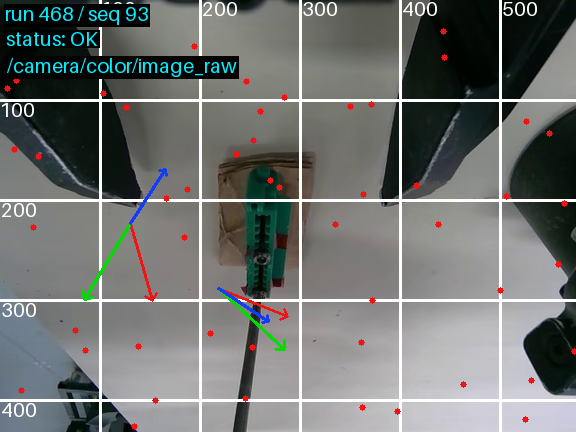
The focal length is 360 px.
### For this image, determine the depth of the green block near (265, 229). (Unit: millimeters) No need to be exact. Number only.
98

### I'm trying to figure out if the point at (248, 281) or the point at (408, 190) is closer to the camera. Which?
point at (408, 190)

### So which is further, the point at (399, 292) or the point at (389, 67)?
point at (399, 292)

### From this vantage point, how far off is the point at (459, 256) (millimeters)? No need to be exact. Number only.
132

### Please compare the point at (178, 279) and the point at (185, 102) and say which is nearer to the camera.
point at (185, 102)

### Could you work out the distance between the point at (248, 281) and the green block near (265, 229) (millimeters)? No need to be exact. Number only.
20

